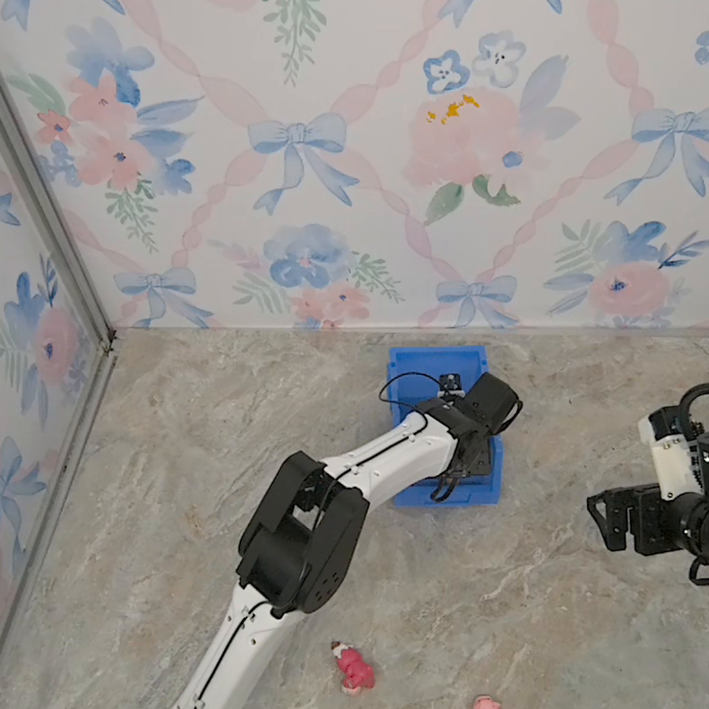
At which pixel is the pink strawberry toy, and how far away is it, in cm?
(355, 674), 81.8 cm
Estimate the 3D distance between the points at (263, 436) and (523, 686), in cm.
53.7
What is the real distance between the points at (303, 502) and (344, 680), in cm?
30.4
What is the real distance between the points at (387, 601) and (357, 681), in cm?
12.7
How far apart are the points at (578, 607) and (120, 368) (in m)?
0.849
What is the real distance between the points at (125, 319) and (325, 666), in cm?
74.6
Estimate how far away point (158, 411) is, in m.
1.115
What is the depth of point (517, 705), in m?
0.829
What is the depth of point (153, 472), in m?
1.042
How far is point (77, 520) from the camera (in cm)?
99.2
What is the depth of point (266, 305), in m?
1.220
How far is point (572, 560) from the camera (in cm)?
95.0
